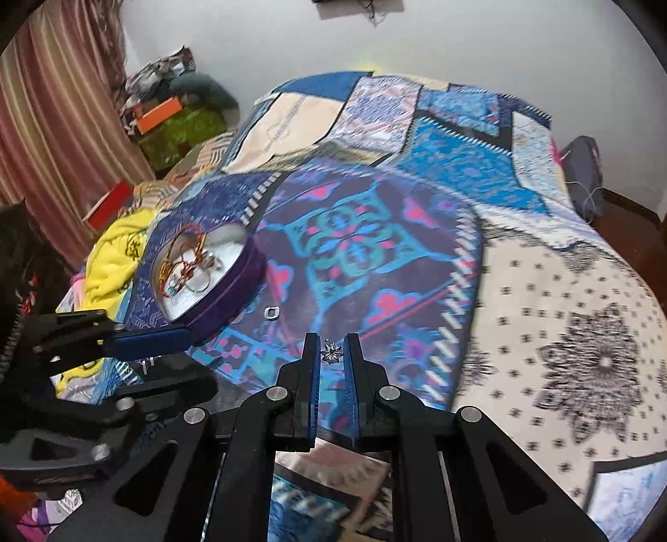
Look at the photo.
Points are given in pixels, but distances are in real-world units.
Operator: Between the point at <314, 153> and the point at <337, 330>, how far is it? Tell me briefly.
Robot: ~9.7 inches
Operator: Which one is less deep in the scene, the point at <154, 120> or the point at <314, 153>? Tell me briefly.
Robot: The point at <314, 153>, I think.
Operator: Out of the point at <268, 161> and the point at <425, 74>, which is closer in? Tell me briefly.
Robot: Closer: the point at <268, 161>
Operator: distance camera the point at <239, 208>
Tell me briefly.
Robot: Roughly 10.1 inches.
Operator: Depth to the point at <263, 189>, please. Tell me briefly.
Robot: About 10.3 inches from the camera.
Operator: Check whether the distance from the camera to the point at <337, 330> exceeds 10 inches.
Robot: no
